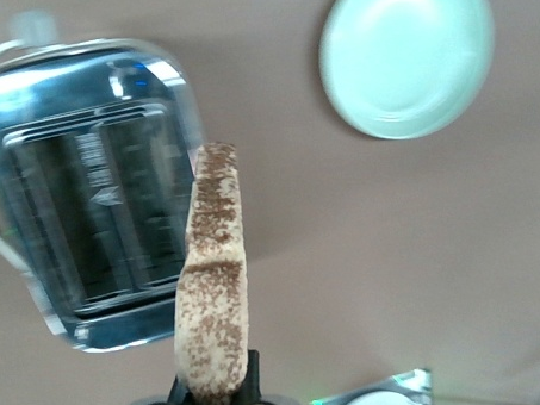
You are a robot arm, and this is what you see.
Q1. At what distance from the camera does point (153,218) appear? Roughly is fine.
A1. Maybe 36 cm.

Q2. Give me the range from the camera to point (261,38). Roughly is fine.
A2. The camera is 51 cm from point (261,38).

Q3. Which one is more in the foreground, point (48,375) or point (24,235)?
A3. Point (24,235) sits closer.

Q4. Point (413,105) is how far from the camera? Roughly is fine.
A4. It's about 57 cm away.

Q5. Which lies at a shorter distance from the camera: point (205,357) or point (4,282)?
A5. Point (205,357) is the nearer one.

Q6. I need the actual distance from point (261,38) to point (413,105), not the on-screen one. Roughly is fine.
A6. Close to 20 cm.

